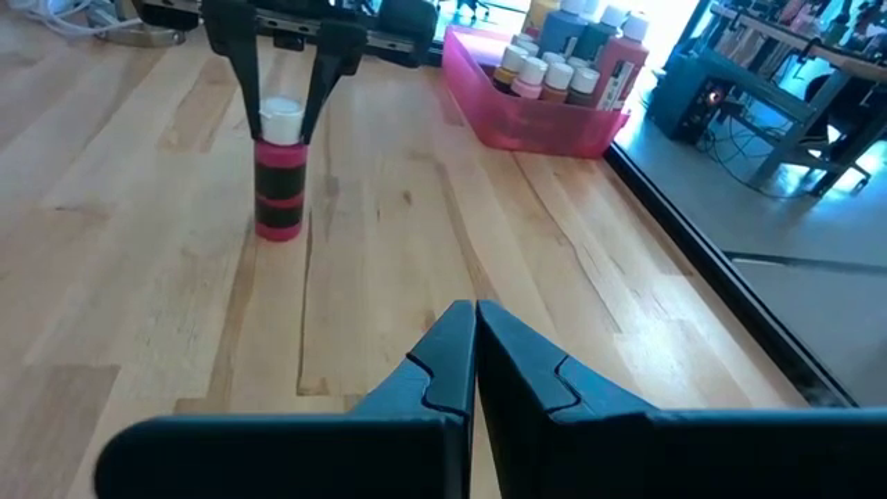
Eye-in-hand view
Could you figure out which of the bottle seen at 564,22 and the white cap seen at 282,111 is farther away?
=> the bottle
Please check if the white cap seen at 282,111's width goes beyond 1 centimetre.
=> yes
